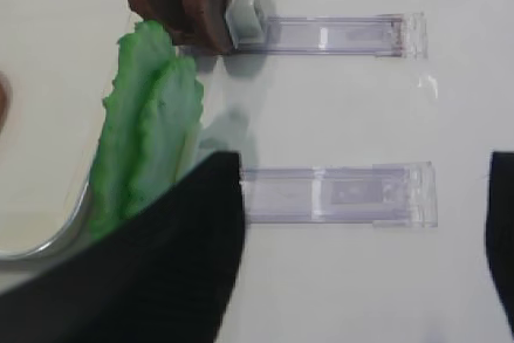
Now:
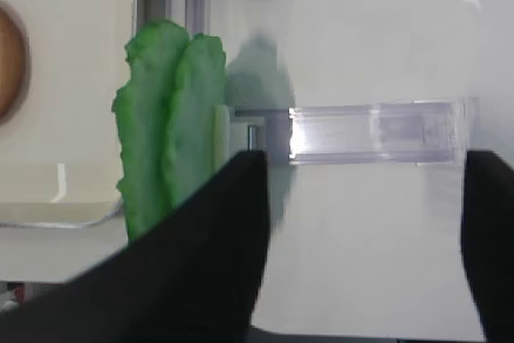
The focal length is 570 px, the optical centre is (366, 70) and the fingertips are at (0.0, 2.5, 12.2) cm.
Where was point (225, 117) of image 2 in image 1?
[195, 141]
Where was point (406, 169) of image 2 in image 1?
[362, 229]
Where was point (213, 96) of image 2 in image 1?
[187, 121]
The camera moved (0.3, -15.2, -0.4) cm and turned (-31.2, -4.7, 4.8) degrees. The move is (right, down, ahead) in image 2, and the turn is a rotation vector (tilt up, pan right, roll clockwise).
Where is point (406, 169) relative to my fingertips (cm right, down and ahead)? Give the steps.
In image 1: (362, 229)
Lens distortion: small
With the camera's turn undone = (362, 229) rotated by (31.2, 4.7, -4.8) degrees = (410, -91)
Disparity in y = -91 - 169 = -260 px
Pixels from centre = -91 - 70 = -161 px
Depth = (focal length · move down - pixels from centre · move ahead) / disparity = (570 · (-15.2) - (-161) · (-0.4)) / (-260) = (-8664 - 64.4) / (-260) = -8728.4 / (-260) = 33.6 cm
Right of the camera = (x - centre x) · depth / focal length = (406 - 366) · 33.6 / 570 = 2.4 cm
Down from the camera = (y - centre y) · depth / focal length = (169 - 70) · 33.6 / 570 = 5.8 cm
Offset = (right, down, depth) - fingertips = (2.4, 5.8, 33.6) - (0.0, 2.5, 12.2) = (2.4, 3.3, 21.4) cm
Between the fingers? no
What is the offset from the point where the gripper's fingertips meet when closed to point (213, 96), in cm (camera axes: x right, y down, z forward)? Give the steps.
In image 1: (187, 121)
Lens distortion: small
With the camera's turn undone = (187, 121) rotated by (31.2, 4.7, -4.8) degrees = (214, -191)
Disparity in y = -191 - 96 = -287 px
Pixels from centre = -191 - 70 = -261 px
Depth = (focal length · move down - pixels from centre · move ahead) / disparity = (570 · (-15.2) - (-261) · (-0.4)) / (-287) = (-8664 - 104.4) / (-287) = -8768.4 / (-287) = 30.6 cm
Right of the camera = (x - centre x) · depth / focal length = (213 - 366) · 30.6 / 570 = -8.2 cm
Down from the camera = (y - centre y) · depth / focal length = (96 - 70) · 30.6 / 570 = 1.4 cm
Offset = (right, down, depth) - fingertips = (-8.2, 1.4, 30.6) - (0.0, 2.5, 12.2) = (-8.2, -1.1, 18.4) cm
Between the fingers? no
